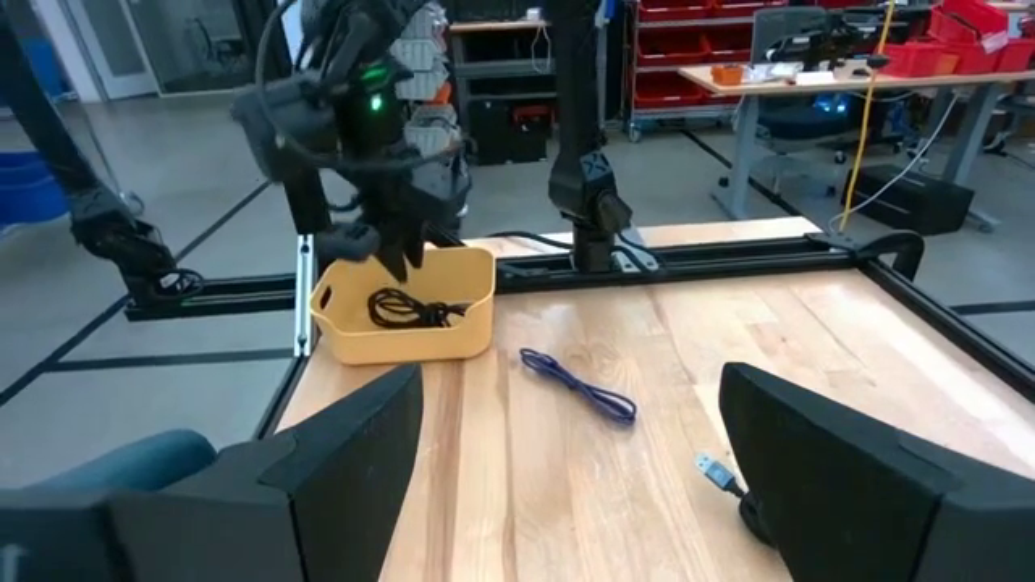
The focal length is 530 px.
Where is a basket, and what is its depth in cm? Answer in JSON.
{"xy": [455, 280], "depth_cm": 63.5}
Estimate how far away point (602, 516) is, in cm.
40.0
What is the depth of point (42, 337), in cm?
214.0
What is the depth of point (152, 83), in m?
5.054
